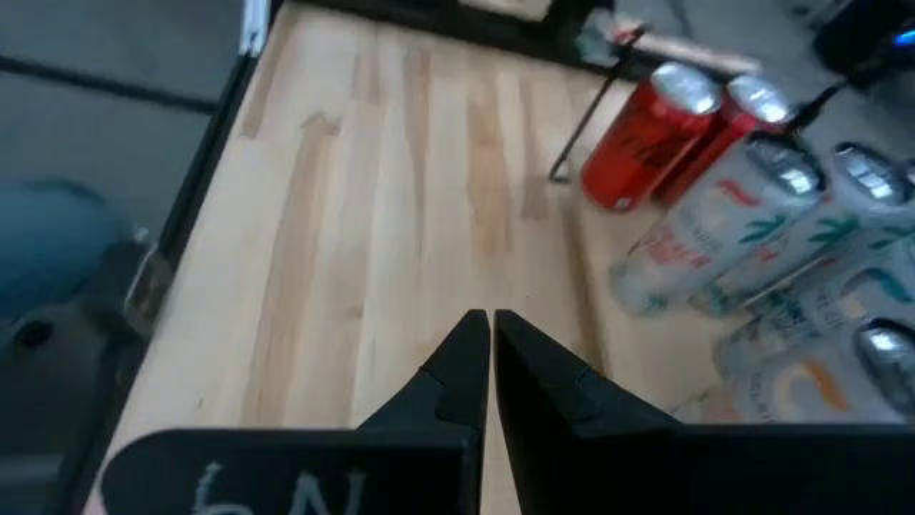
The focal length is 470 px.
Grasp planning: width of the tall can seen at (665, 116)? 5.8 centimetres
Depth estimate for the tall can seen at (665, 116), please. 34.6 centimetres
